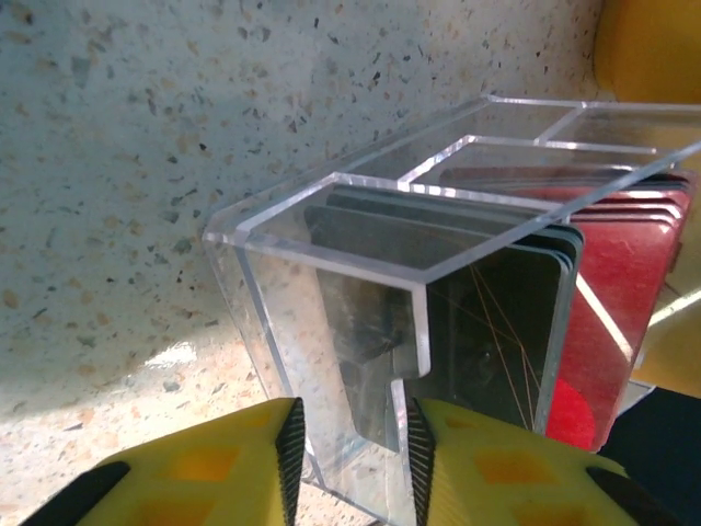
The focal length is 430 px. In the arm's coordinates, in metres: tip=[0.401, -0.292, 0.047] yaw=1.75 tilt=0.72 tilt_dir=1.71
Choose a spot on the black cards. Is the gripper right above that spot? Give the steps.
Black cards: at (493, 329)
Where the gripper would land: (284, 352)
Offset right in the image ≈ 0.027 m
Offset up in the image ≈ 0.019 m
Image right, in the arm's axes = (cos(yaw), sin(yaw)) = (cos(1.75), sin(1.75)) = (-0.178, 0.984)
Image up, in the arm's axes = (-sin(yaw), cos(yaw)) = (-0.984, -0.178)
Move = offset right × image right + offset up × image up = 0.027 × (-0.178, 0.984) + 0.019 × (-0.984, -0.178) = (-0.024, 0.023) m
New position = tip + move = (0.401, -0.292) + (-0.024, 0.023) = (0.377, -0.269) m
Length of the move = √((-0.024)² + 0.023²) = 0.033 m
Lined up (within 0.02 m)? 0.033 ≥ 0.02, so no
